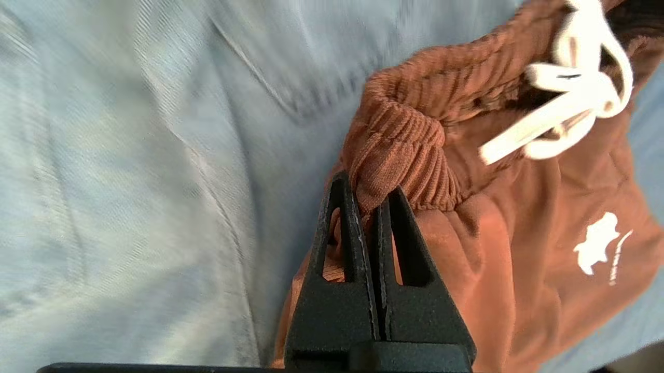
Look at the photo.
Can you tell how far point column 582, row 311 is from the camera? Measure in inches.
13.4 inches

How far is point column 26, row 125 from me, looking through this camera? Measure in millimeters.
131 millimeters

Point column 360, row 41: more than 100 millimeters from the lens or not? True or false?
true

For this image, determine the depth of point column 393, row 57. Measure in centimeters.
20.7 centimeters

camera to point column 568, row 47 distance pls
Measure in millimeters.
189 millimeters

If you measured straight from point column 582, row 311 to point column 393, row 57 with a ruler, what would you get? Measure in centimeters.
32.7 centimeters

